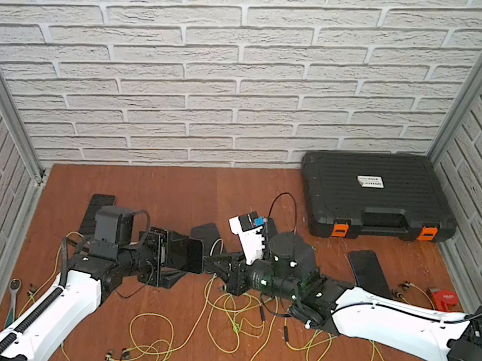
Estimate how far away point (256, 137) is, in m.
1.178
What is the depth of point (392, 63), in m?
0.999
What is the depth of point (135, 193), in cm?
118.3
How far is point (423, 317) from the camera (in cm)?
52.0
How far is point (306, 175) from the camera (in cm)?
116.7
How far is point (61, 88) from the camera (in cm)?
105.0
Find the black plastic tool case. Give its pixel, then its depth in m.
(349, 195), 1.101 m
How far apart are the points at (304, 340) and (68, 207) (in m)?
0.726
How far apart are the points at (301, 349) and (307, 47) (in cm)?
70.4
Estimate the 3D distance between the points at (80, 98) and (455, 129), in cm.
101.3
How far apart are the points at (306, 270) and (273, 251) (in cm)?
6.0
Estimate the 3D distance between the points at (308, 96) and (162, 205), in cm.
50.0
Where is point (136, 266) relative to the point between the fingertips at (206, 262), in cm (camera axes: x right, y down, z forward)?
-12.5, -0.3, -8.4
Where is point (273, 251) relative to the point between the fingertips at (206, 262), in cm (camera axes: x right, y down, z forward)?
10.9, -3.7, -15.7
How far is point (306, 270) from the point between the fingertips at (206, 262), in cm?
22.9
